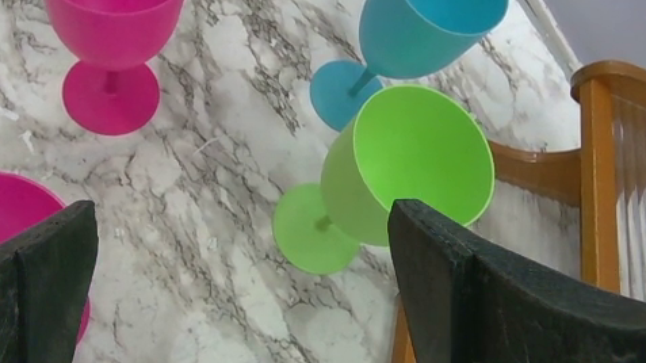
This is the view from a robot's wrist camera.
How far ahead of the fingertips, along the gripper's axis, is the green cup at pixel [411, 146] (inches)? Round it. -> Roughly 5 in.
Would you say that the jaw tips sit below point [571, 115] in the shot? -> Yep.
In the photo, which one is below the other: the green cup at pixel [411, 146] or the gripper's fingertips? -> The gripper's fingertips.
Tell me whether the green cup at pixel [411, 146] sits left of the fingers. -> nope
